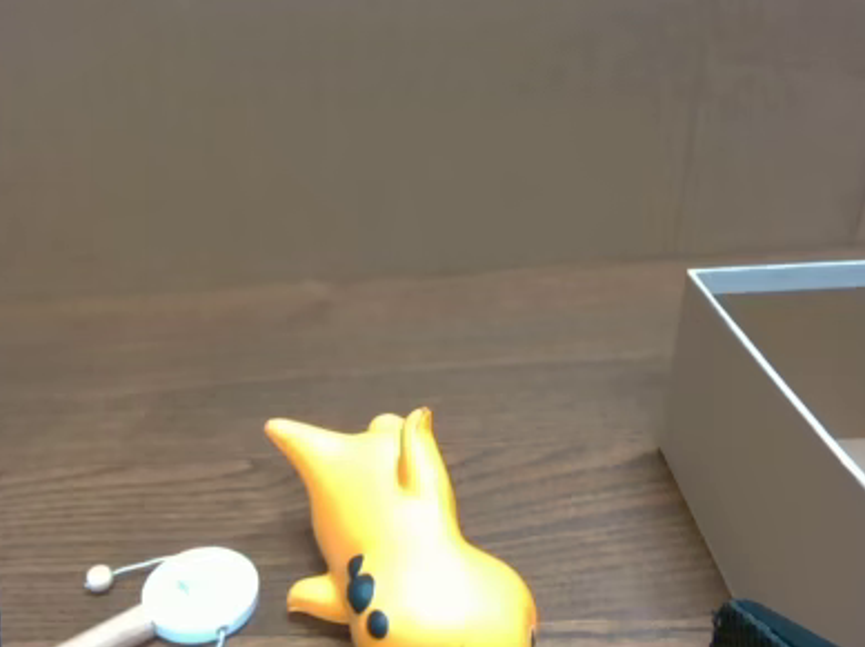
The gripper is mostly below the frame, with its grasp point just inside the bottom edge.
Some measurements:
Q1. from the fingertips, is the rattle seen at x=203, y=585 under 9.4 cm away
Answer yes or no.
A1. No.

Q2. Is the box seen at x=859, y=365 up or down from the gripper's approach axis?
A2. In the gripper frame, the vertical direction toward the box seen at x=859, y=365 is down.

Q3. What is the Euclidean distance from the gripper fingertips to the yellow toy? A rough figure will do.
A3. About 15 cm straight-line.

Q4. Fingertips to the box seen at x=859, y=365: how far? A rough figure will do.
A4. Something like 36 cm.

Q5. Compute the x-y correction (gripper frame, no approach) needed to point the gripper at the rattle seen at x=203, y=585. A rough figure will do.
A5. It's 7 cm to the left and 15 cm down.

